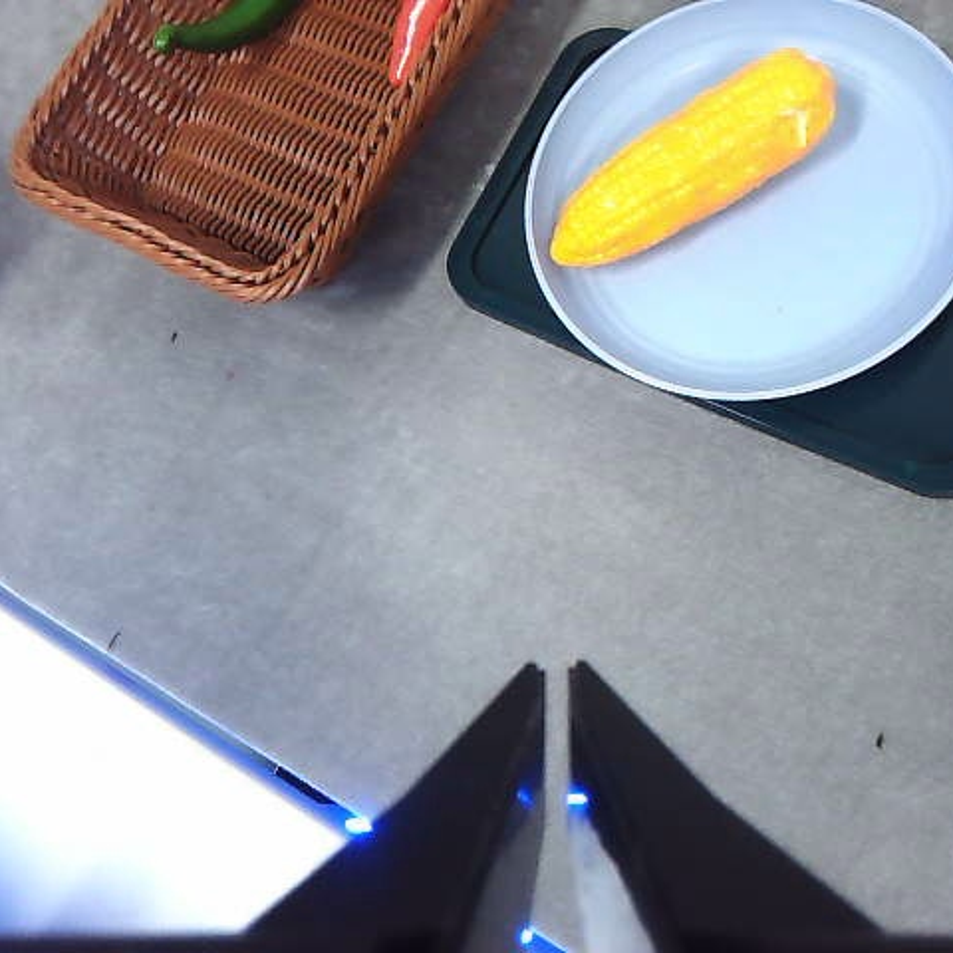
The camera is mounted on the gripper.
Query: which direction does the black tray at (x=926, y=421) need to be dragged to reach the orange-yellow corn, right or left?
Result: left
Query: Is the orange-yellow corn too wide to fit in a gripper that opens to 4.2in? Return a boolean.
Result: false
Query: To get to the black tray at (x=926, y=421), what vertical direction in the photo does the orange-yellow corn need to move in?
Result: down
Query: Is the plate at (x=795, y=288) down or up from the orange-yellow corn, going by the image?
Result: down
